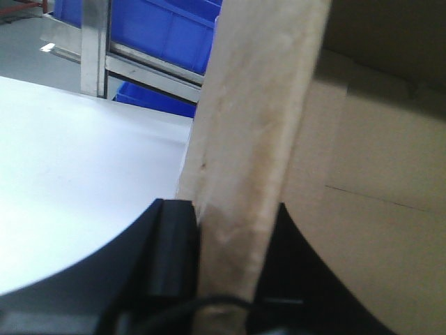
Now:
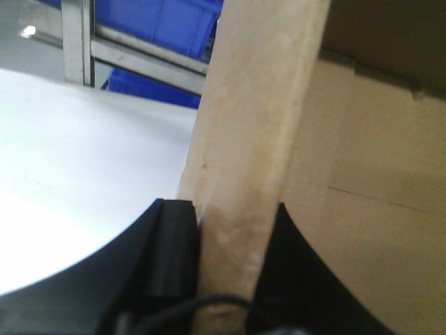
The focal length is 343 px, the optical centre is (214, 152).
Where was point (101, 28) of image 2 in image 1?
[115, 44]
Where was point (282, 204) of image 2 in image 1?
on the gripper
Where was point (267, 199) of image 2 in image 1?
moved
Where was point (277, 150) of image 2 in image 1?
moved
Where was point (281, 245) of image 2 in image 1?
on the gripper
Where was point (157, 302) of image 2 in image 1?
on the gripper
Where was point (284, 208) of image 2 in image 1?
on the gripper
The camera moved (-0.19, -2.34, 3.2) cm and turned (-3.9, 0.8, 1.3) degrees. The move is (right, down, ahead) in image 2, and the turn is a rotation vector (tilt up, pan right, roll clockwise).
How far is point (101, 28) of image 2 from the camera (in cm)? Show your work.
Same point in image 1: (115, 44)
Lens distortion: small
With the camera's turn undone = (115, 44) rotated by (3.9, -0.8, -1.3) degrees = (105, 20)
Disparity in y = 20 − 28 = -8 px, too small to triangulate
Depth by eye ≈ 72.0 cm
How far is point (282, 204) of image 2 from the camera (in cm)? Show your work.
Same point in image 1: it moves with the camera, so can't triangulate
Depth by eye ≈ 10.9 cm
